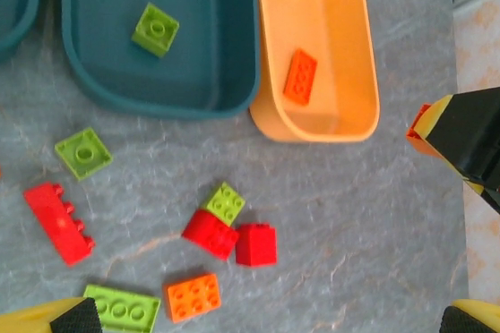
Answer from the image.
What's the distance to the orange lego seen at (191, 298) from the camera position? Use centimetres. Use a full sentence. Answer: Seen from the camera, the orange lego seen at (191, 298) lies at a depth of 32.4 centimetres.
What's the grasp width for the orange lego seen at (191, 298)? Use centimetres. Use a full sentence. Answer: The real-world width of the orange lego seen at (191, 298) is close to 3.2 centimetres.
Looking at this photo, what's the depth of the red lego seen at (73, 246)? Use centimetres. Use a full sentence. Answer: The red lego seen at (73, 246) sits 26.5 centimetres from the camera.
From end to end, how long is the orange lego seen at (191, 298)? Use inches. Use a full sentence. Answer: Measured end to end, the orange lego seen at (191, 298) is approximately 2.0 inches.
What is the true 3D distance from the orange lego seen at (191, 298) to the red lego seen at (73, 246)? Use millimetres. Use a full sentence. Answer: From the orange lego seen at (191, 298) to the red lego seen at (73, 246) it is 113 millimetres.
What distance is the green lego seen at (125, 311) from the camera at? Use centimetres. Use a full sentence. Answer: The camera is separated from the green lego seen at (125, 311) by 30.0 centimetres.
